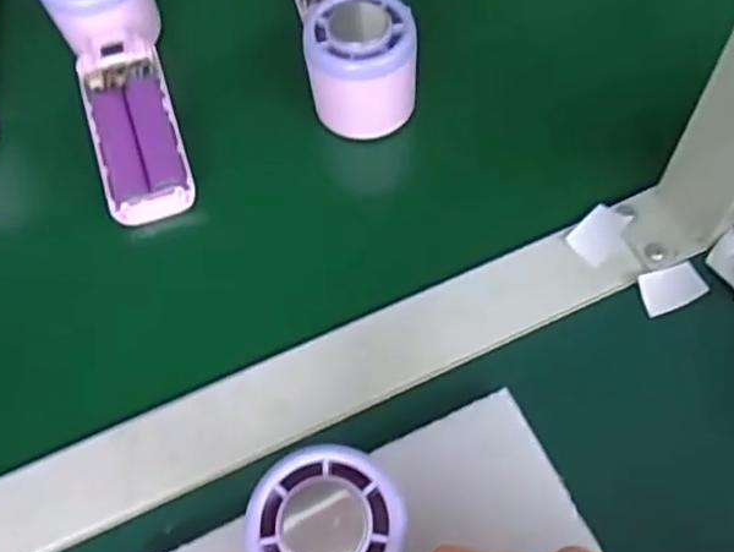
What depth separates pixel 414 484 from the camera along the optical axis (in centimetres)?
32.8

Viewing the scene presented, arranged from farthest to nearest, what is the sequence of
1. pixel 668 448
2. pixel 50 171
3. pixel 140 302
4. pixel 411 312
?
pixel 140 302
pixel 50 171
pixel 411 312
pixel 668 448

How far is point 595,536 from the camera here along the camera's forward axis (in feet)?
1.014

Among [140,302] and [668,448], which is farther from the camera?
[140,302]

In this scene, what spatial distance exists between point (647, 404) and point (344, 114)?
0.209 metres

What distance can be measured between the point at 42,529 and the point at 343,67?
0.253 metres

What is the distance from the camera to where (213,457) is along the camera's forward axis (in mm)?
346

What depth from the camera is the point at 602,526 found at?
31.4 cm

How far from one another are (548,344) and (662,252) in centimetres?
7.4

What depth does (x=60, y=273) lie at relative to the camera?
52.1 cm

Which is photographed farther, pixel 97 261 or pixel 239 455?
pixel 97 261

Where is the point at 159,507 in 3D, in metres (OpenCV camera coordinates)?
(-0.090, 0.100, 0.337)

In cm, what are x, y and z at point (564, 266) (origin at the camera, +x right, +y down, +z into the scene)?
(9.6, -0.5, 37.6)

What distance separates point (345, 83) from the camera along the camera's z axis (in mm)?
398

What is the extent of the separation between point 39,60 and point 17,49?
0.52 inches

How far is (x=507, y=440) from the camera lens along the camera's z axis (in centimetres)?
33.0

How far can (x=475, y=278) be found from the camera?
37.5cm

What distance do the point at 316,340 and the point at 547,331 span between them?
0.355 feet

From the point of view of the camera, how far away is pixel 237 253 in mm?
600

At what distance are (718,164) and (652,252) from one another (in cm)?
5.4

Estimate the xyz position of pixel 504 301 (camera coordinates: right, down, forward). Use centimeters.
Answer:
(6.5, 1.2, 36.8)

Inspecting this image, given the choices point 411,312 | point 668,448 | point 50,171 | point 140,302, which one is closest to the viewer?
point 668,448

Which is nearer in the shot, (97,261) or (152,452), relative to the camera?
(152,452)
